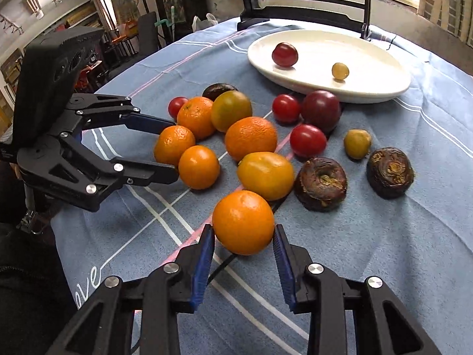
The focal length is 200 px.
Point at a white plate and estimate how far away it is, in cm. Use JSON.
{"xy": [377, 78], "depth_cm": 23.6}
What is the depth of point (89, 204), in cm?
10.4
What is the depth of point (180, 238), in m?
0.147
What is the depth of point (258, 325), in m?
0.103
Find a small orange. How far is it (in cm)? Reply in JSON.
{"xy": [199, 167], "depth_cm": 15.2}
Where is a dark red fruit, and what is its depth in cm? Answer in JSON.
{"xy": [284, 54], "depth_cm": 24.2}
